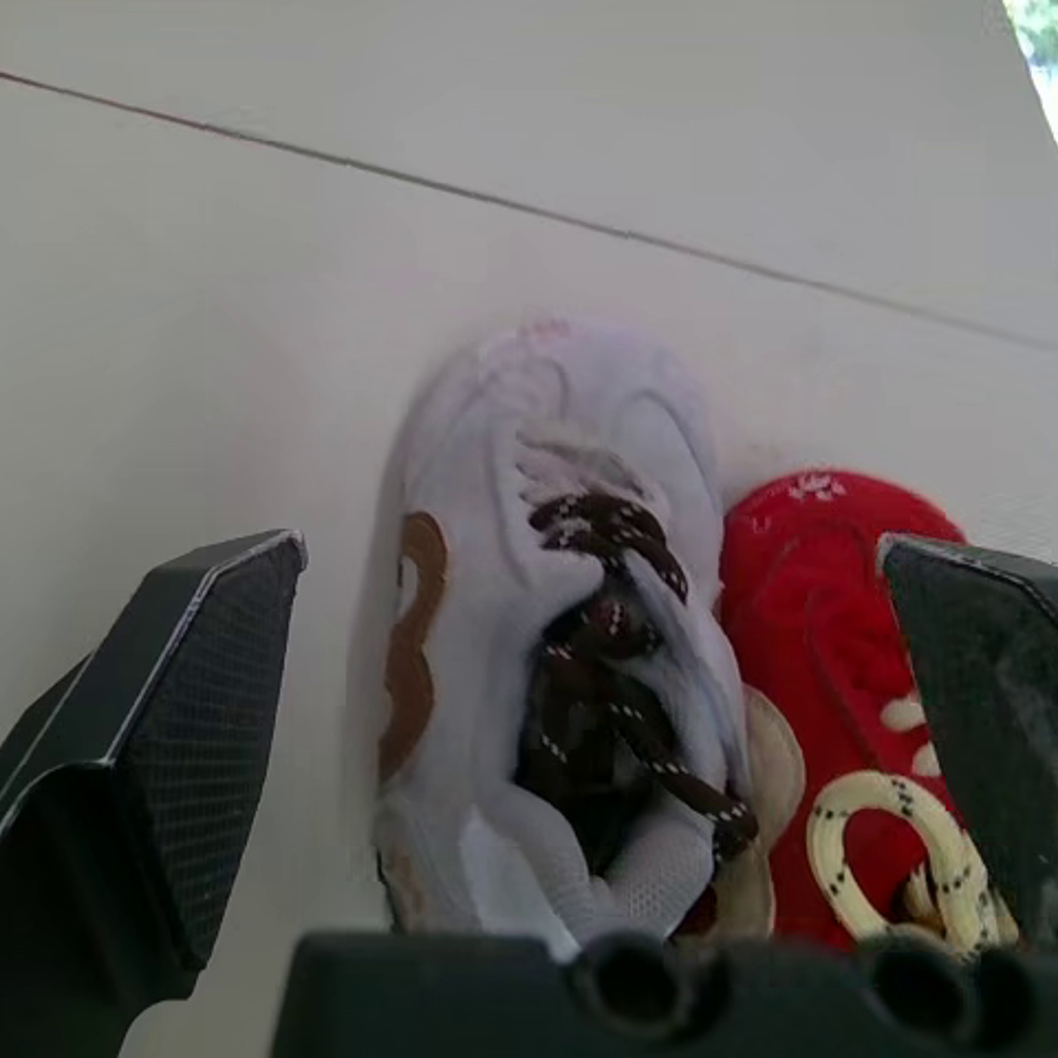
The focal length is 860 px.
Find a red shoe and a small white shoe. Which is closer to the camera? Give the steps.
Red shoe: at (807, 618), depth: about 17.0 cm
Small white shoe: at (567, 787), depth: about 13.2 cm
Compare the depths: 13.2 < 17.0
Closer: small white shoe
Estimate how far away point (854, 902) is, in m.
0.13
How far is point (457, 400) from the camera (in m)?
0.20
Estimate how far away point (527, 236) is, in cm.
25.7
